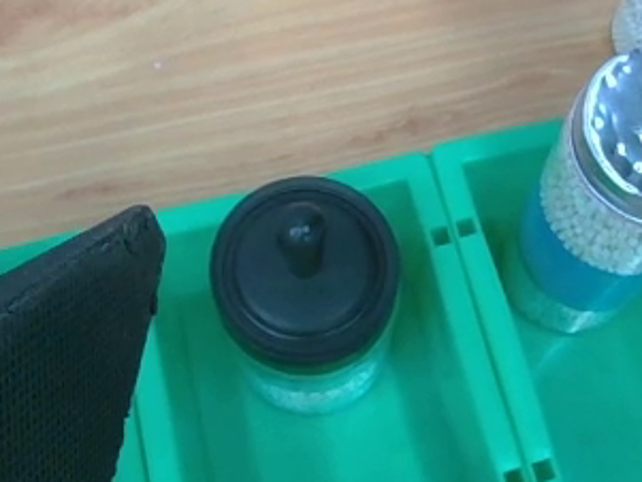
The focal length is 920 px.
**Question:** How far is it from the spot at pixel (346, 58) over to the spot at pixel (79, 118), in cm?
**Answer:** ~12.9 cm

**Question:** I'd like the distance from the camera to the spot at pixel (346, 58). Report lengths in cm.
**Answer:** ~44.8 cm

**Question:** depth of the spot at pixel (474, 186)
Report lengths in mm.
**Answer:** ~353 mm

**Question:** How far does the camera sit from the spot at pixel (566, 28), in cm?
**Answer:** ~45.0 cm

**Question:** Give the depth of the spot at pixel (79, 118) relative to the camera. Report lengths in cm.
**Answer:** ~44.3 cm

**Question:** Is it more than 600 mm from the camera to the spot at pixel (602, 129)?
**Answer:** no

